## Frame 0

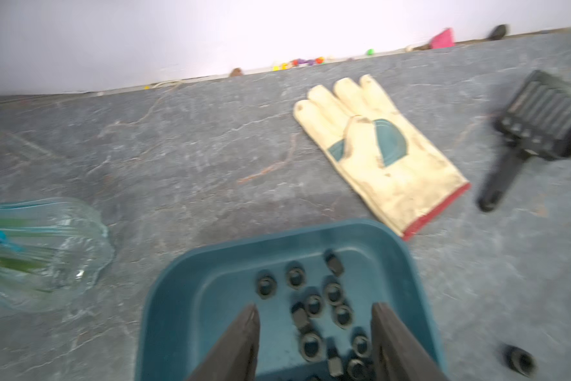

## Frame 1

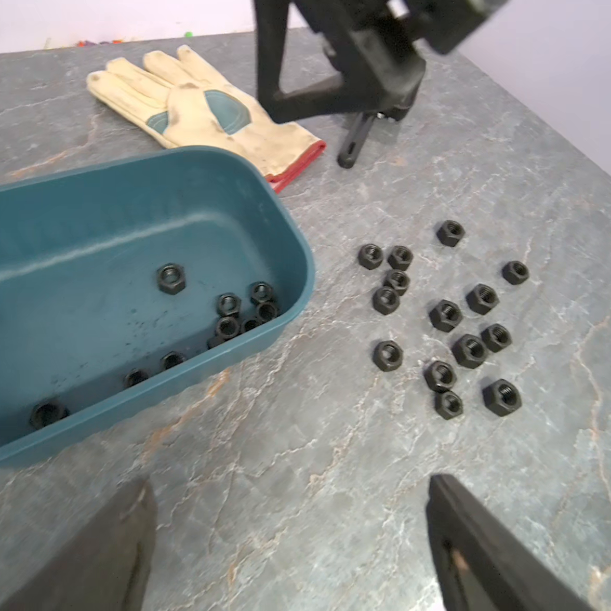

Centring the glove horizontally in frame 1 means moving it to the right.
